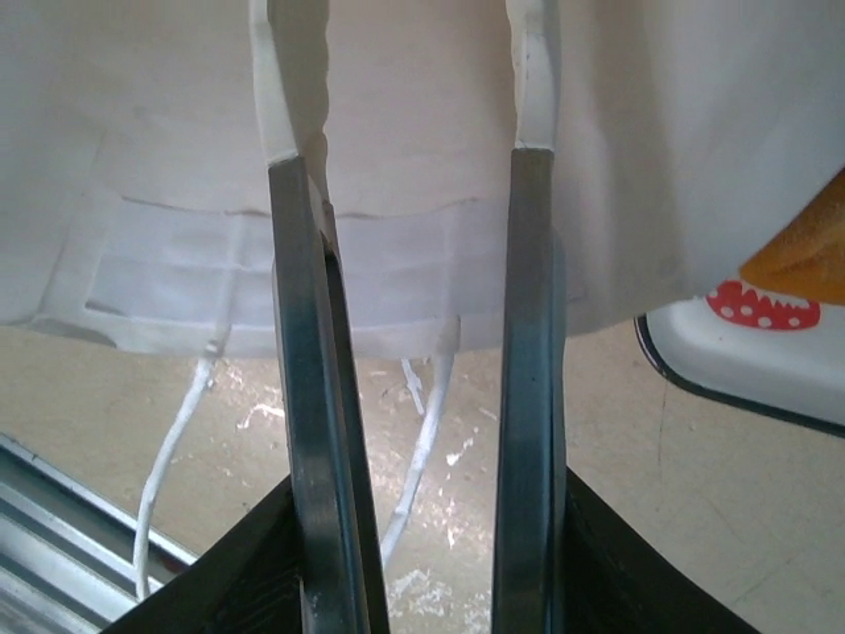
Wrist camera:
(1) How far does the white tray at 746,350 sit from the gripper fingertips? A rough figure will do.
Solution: 9 inches
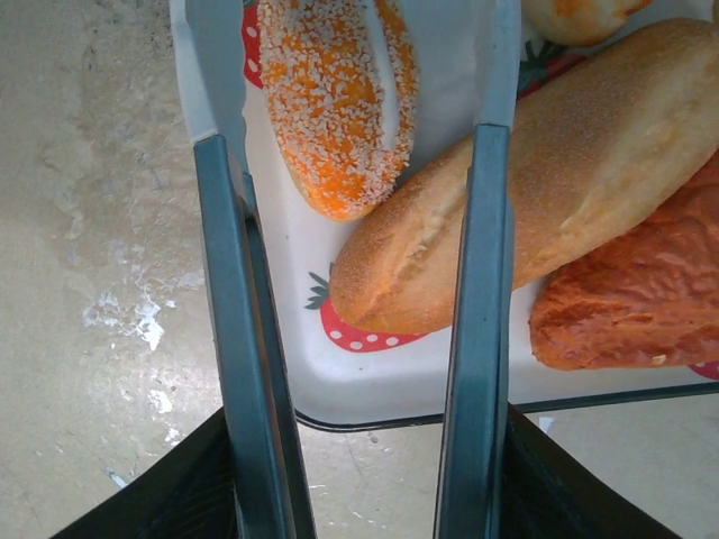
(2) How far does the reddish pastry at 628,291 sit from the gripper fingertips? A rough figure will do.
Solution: 6 inches
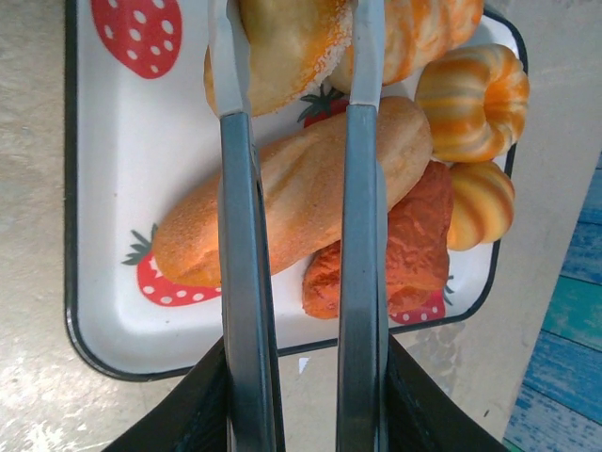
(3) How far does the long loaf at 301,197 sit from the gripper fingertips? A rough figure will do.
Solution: 4 inches
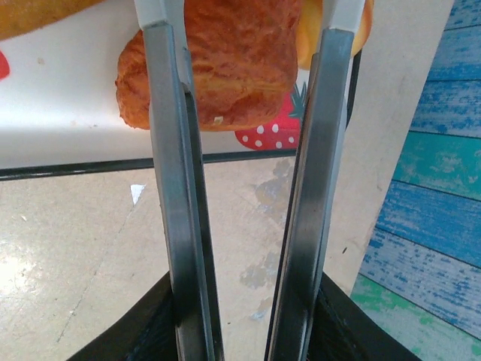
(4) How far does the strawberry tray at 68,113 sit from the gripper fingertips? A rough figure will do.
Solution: 5 inches
